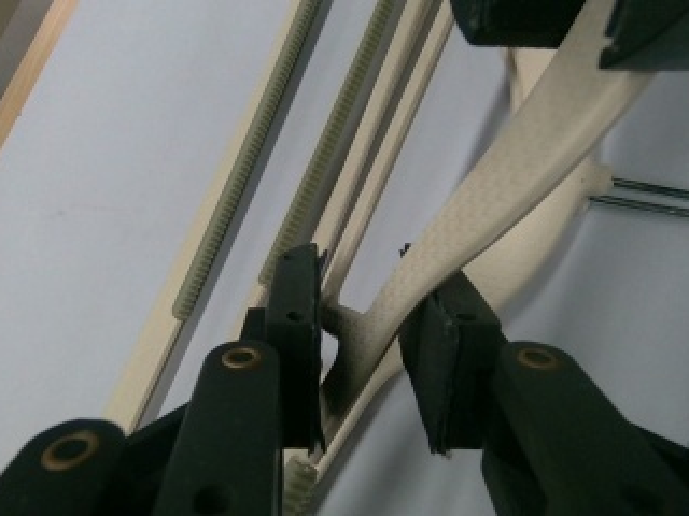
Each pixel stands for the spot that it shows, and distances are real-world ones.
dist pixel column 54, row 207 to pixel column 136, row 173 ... 6 cm
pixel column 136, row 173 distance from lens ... 22 cm
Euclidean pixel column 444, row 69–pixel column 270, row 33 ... 9 cm
